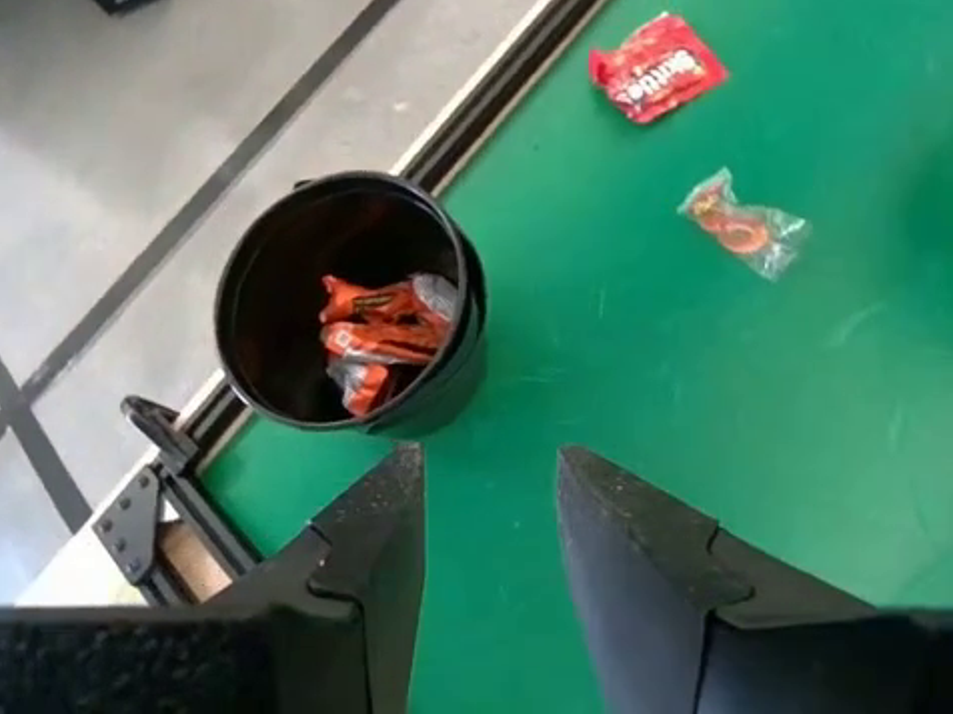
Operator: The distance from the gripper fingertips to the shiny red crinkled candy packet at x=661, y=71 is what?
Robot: Roughly 42.3 cm.
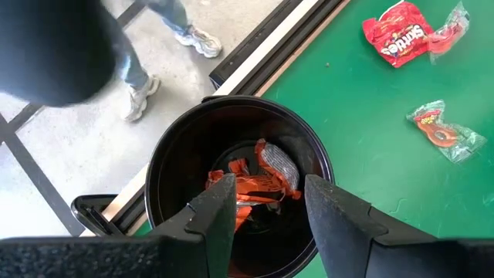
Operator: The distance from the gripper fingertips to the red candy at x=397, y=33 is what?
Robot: Roughly 29.6 cm.
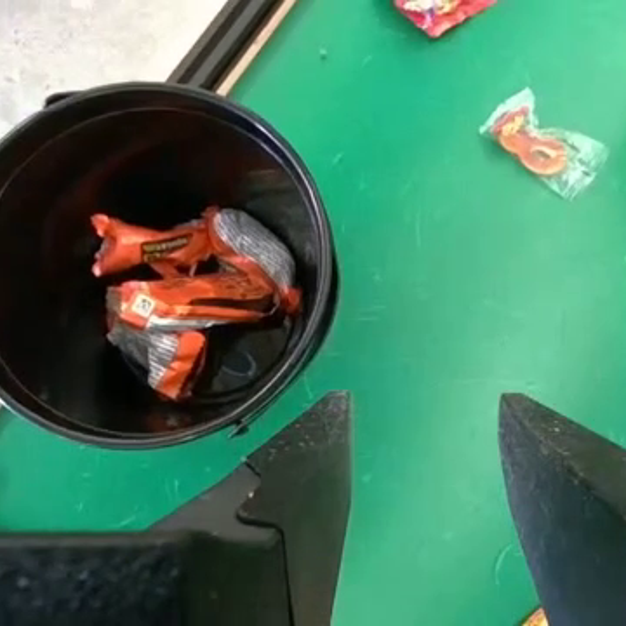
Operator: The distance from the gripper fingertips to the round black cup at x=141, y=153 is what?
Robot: Roughly 22.0 cm.
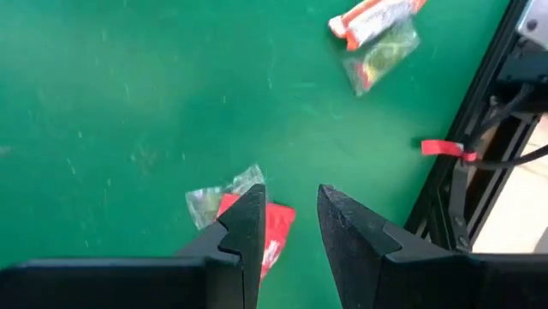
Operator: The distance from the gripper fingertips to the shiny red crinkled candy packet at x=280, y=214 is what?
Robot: Roughly 16.4 cm.
